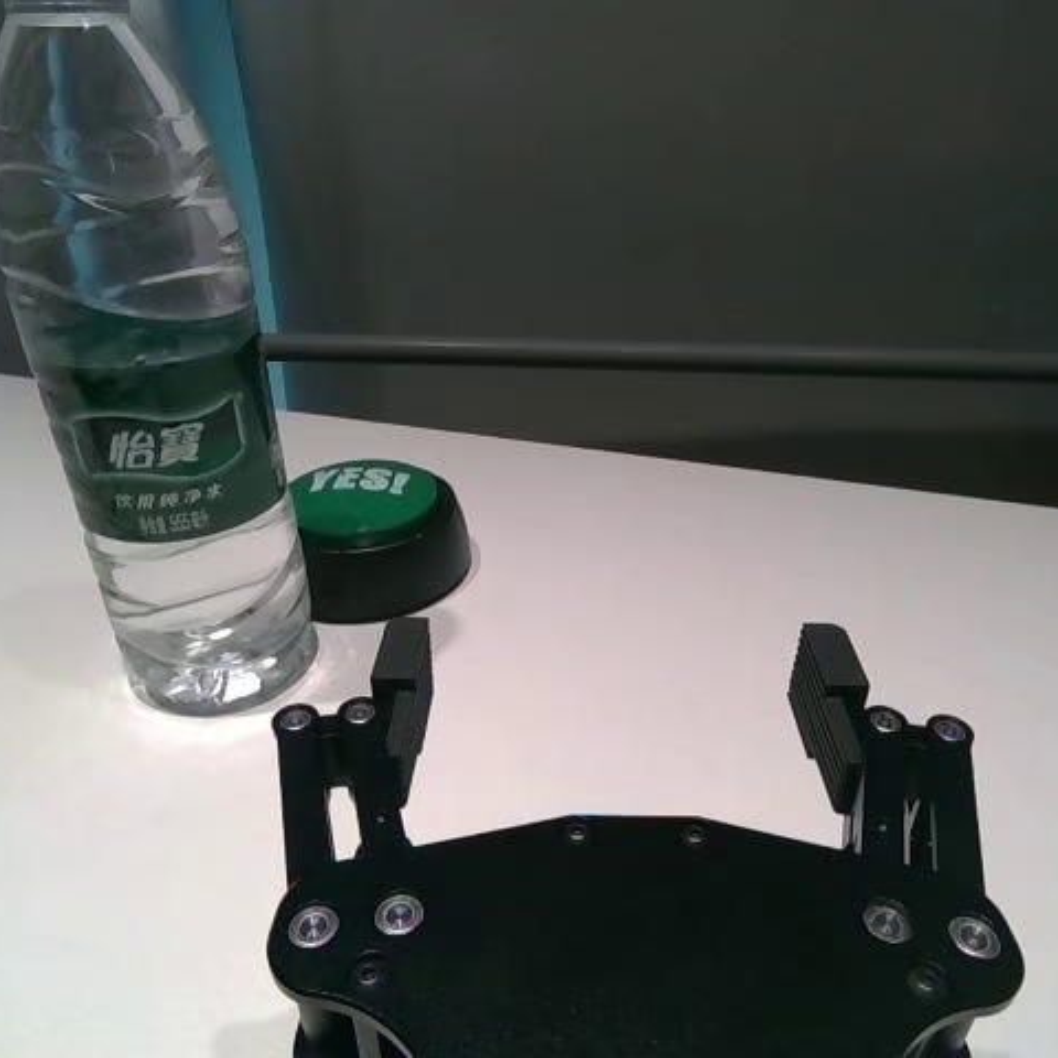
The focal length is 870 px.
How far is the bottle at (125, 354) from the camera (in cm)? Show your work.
True size ≈ 5.9 cm
Opposite edges: (35, 377), (257, 322)
Size in the image = √((257 − 35)² + (377 − 322)²) = 229 px
Distance from the camera = focal length × true size ÷ size in the image = 870 × 5.9 ÷ 229 = 22.4 cm
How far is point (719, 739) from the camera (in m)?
0.276
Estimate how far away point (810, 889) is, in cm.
10.6
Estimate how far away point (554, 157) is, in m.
0.841
